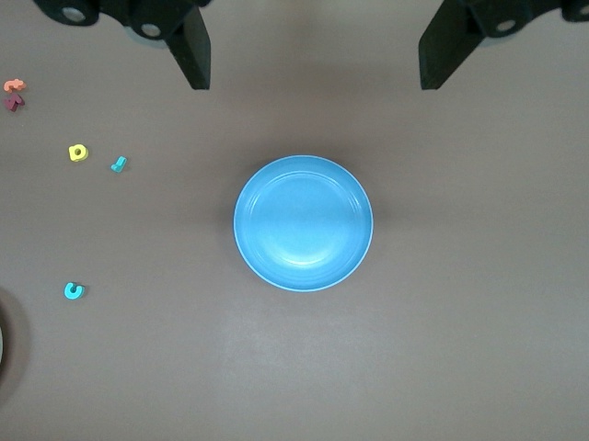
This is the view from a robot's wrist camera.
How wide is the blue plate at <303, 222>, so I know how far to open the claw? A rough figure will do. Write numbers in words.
Twenty centimetres
